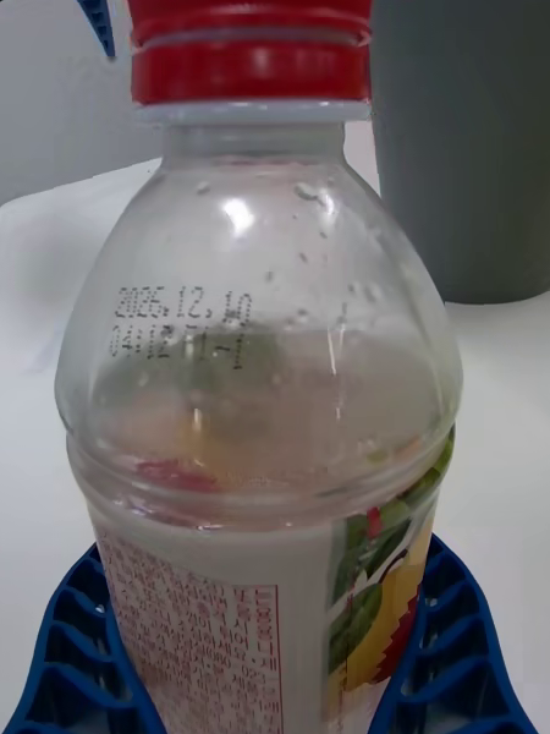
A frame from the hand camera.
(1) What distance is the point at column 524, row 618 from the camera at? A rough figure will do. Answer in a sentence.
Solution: Looking through the camera, the point at column 524, row 618 is about 22 cm away.
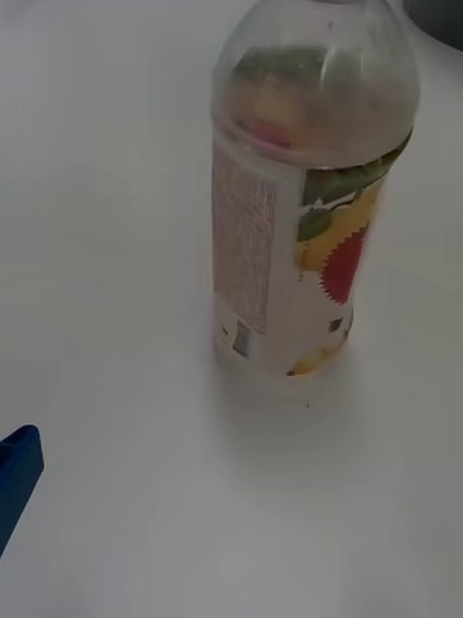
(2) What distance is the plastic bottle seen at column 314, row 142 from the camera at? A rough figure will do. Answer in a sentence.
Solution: Looking through the camera, the plastic bottle seen at column 314, row 142 is about 17 cm away.
